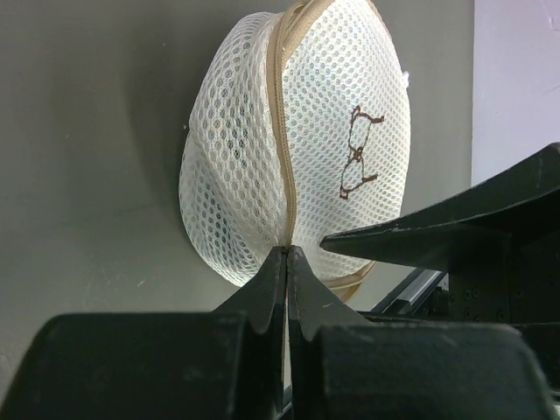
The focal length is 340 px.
Comparing how far the point at x=326, y=228 and the point at x=424, y=123 are from the camera, the nearer is the point at x=326, y=228.
Looking through the camera, the point at x=26, y=146 is about 14.6 cm away.
As the crow flies, the point at x=424, y=123 to the point at x=307, y=227 is 37.4 cm.
From the lens, the point at x=307, y=227 is about 19.2 cm away.
The camera sees the point at x=118, y=131 at a depth of 17.4 cm.
A string stretched from the point at x=101, y=108 to the point at x=118, y=131 would measure 1.3 cm.
The z-distance from the camera to the point at x=166, y=168 is 19.5 cm.
Relative to the camera, the point at x=101, y=108 sits at a depth of 16.7 cm.
